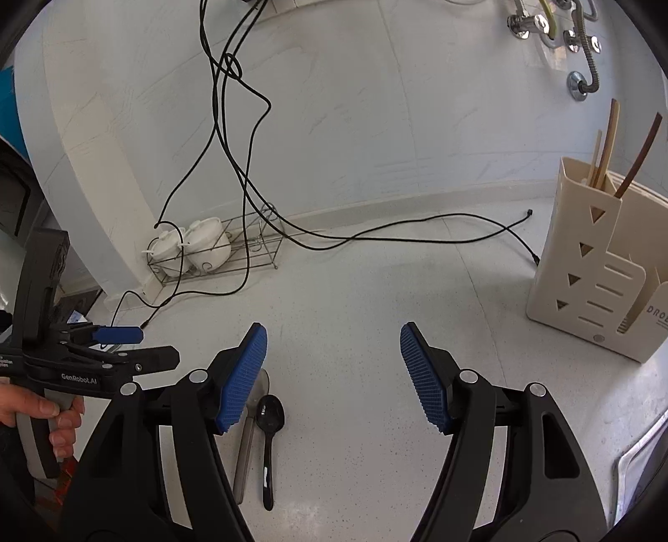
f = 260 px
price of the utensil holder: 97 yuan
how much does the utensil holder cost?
it costs 97 yuan.
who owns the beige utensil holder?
can't tell from the photo
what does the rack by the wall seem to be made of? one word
metal
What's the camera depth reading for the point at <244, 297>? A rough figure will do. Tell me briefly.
Roughly 0.40m from the viewpoint.
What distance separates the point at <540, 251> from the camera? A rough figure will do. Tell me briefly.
Roughly 0.30m from the viewpoint.
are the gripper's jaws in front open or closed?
they're open, with a wide gap between the blue pads.
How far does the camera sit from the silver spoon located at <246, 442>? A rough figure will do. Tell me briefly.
About 0.22m from the camera.
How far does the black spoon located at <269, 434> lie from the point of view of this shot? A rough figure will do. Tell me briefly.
Close to 0.21m.
